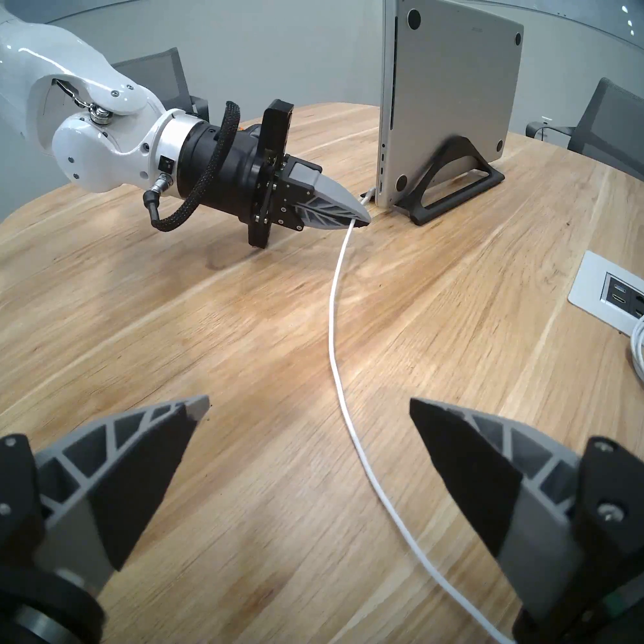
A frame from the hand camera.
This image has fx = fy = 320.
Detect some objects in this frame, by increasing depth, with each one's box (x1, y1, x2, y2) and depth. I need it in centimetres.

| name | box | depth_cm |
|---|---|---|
| silver laptop | [376, 0, 523, 208] | 30.5 |
| gray mesh office chair | [113, 48, 209, 121] | 135.0 |

